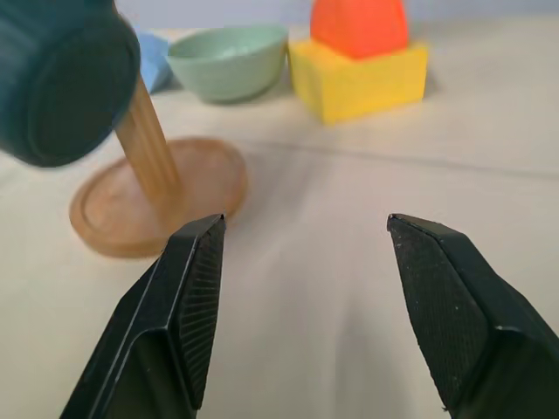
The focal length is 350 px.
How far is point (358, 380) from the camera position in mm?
134

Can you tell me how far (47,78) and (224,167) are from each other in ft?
0.48

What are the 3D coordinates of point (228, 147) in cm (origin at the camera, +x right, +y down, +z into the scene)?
(-3.8, -5.0, 27.9)

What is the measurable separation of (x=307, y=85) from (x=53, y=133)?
24.3 centimetres

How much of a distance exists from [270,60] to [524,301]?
33.1cm

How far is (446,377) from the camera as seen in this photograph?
0.225 ft

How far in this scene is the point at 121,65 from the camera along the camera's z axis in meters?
0.16

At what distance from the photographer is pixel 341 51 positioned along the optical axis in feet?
0.99

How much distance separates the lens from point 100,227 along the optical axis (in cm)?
23.3

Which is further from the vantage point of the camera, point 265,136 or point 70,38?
point 265,136

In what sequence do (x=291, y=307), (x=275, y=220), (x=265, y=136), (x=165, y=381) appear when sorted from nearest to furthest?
(x=165, y=381), (x=291, y=307), (x=275, y=220), (x=265, y=136)

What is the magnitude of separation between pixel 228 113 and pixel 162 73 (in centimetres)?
11.8

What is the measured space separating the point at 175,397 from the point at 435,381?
0.05 m

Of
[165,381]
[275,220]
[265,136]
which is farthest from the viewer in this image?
[265,136]

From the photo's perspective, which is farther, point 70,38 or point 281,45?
point 281,45

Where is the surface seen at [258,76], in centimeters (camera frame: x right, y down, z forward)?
(-1.6, -13.4, 34.6)

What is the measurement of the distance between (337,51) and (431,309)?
0.932 ft

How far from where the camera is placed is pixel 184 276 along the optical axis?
6.6cm

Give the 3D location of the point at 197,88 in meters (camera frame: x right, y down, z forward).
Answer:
(-0.077, -0.120, 0.341)

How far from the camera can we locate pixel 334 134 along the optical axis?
298mm

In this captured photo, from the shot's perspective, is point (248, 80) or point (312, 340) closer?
point (312, 340)

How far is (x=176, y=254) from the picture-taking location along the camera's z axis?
0.07 meters

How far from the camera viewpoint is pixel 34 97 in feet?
0.39
